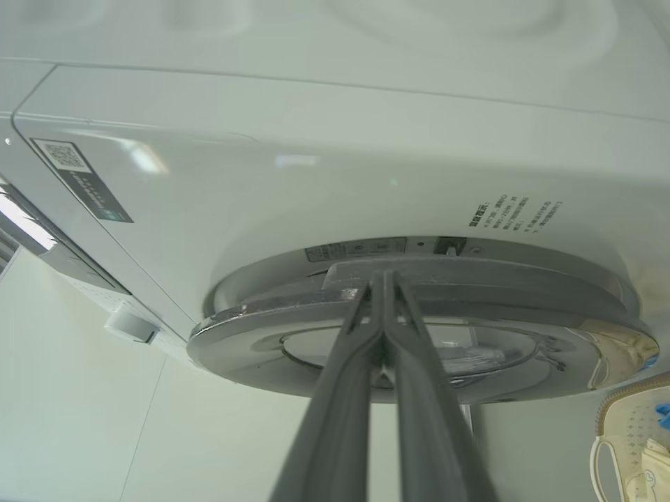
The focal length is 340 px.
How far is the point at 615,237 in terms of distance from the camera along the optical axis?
0.580 feet

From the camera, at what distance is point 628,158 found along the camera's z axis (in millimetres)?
144

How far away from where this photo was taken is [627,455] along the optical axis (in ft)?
1.356

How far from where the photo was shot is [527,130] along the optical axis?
142mm

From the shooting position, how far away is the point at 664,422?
1.291 ft
